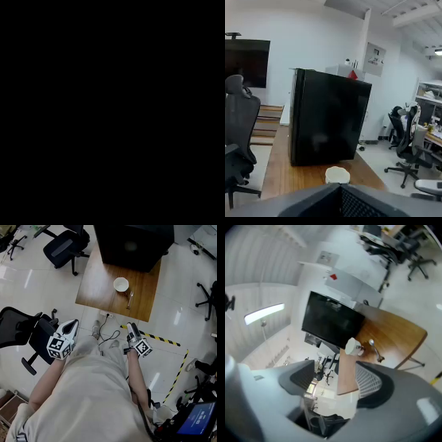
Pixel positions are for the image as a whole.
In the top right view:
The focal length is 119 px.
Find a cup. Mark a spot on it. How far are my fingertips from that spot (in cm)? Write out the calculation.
Where the fingertips would meet: pixel (342, 181), depth ≈ 11.0 cm
Cup: pixel (337, 175), depth ≈ 51.6 cm
Ahead = object depth - fingertip depth = 51.6 - 11.0 = 40.6 cm
Right of the fingertips ≈ 0.7 cm
Down from the fingertips ≈ 16.5 cm
Distance = √(ahead² + right² + down²) = √(40.6² + 0.7² + 16.5²) = 43.8 cm
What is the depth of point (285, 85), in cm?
196.0
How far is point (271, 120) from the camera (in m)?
1.97
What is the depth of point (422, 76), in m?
2.92
